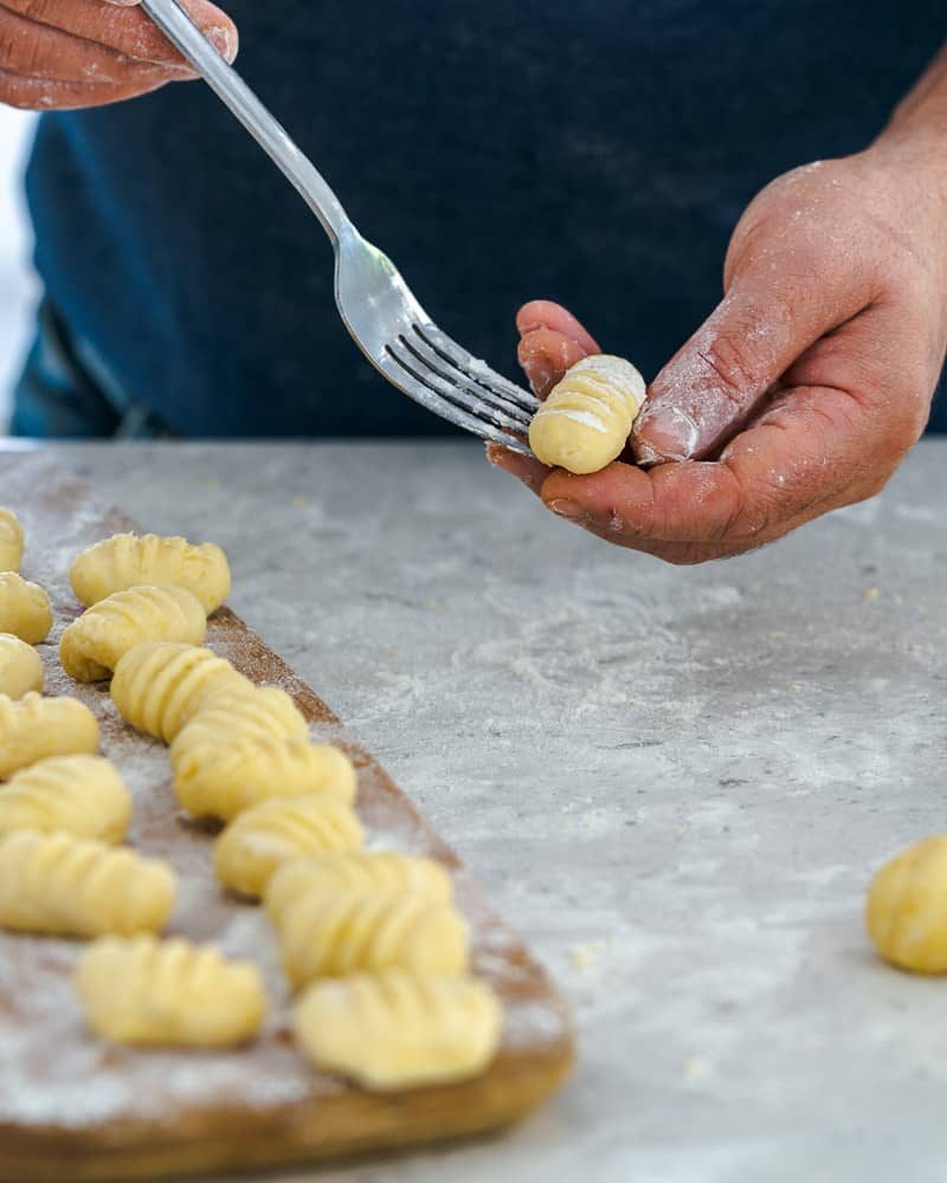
length of the gnocchi piece at (399, 1029): 3.5cm
camera-to-gnocchi piece at (399, 1029) distance: 40.1cm
